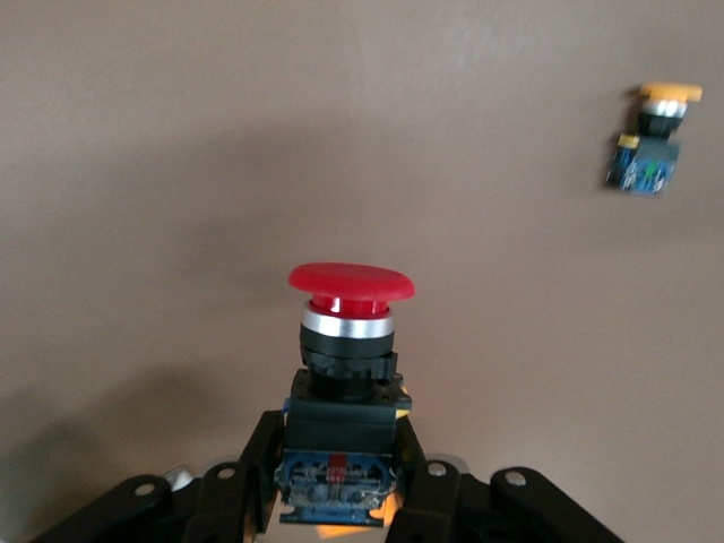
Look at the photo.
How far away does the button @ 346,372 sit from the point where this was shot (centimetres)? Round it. 13 cm
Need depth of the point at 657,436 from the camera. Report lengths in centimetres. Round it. 46 cm
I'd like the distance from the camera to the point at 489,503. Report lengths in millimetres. 105 mm
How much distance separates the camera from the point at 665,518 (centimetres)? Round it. 50 cm
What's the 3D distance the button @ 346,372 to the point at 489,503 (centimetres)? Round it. 5 cm
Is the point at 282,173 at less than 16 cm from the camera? No
